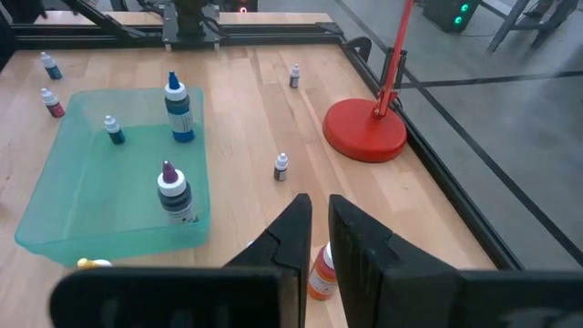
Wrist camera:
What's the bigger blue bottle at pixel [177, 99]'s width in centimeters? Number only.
3.1

